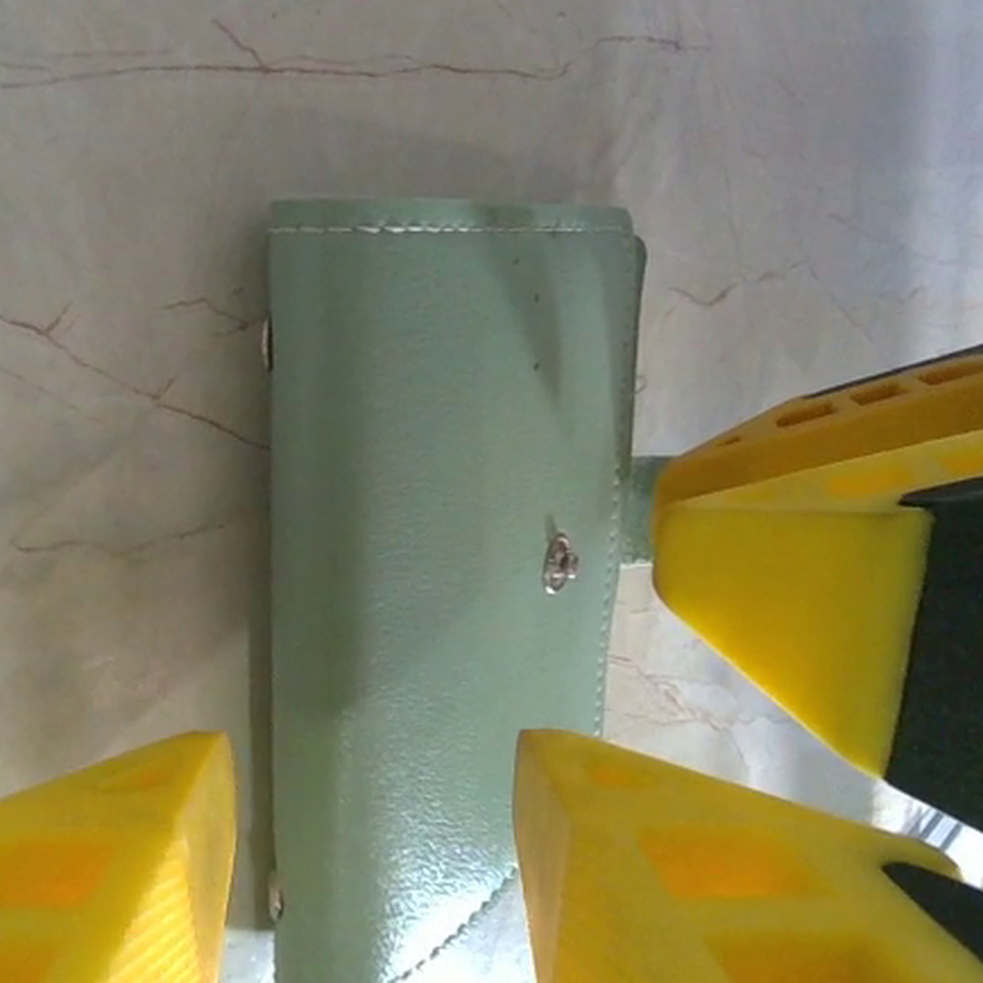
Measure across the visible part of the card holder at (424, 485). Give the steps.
Actual size: about 10.1 cm
Opposite edges: (452, 939), (456, 201)
Size in pixels = sqrt((456 - 452)^2 + (939 - 201)^2) = 738 px
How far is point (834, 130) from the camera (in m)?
0.22
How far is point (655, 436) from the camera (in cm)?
18.0
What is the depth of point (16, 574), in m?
0.09
